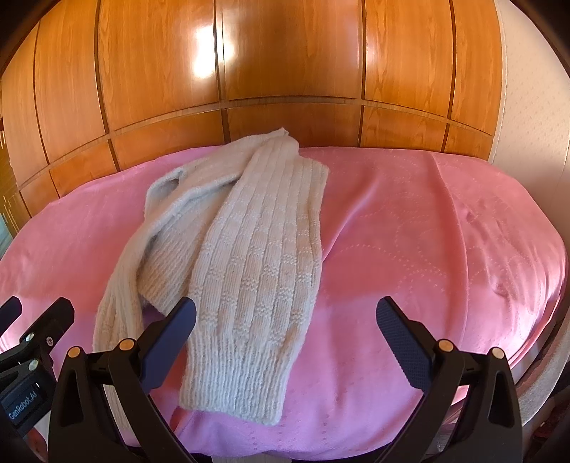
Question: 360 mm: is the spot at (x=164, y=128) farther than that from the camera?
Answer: yes

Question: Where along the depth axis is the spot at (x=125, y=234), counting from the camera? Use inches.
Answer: Maybe 12.8 in.

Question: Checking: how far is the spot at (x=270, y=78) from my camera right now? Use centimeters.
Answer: I'd estimate 52.6 cm.

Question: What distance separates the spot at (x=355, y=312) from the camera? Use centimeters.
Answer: Roughly 22.3 cm from the viewpoint.

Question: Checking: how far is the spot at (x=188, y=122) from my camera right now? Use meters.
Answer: It's roughly 0.581 m from the lens.

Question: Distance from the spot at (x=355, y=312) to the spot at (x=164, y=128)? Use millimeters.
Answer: About 733 mm, straight-line.

